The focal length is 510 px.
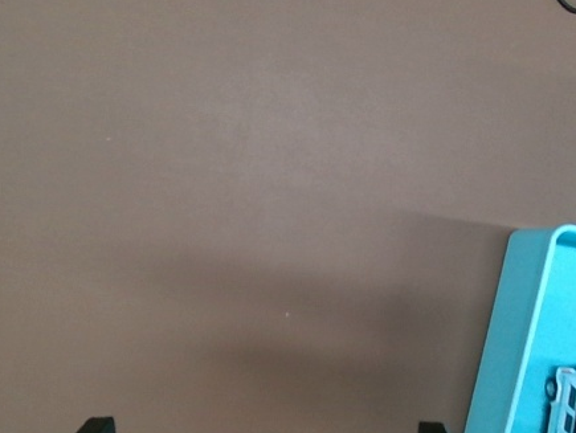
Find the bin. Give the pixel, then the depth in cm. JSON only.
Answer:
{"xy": [514, 366], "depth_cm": 41.2}

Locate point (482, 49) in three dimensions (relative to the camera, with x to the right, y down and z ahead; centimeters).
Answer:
(18.2, -15.6, 48.2)

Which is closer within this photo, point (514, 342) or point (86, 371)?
point (514, 342)

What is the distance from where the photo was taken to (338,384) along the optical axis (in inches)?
19.58

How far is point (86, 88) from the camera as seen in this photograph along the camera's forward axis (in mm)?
491

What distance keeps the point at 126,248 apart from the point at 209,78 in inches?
7.04

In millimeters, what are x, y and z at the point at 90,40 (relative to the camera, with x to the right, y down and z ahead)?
(-182, -163, 489)

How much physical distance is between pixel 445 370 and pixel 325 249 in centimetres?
17.1

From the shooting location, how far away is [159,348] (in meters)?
0.50

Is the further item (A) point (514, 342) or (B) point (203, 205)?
(B) point (203, 205)

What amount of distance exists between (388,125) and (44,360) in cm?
40.6

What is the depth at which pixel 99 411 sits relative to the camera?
503mm

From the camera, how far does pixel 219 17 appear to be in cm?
48.6

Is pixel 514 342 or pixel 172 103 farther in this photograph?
pixel 172 103

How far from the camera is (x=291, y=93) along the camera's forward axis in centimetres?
48.7

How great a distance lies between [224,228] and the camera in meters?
0.49

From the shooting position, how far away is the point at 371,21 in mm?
483

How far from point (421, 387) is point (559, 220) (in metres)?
0.21
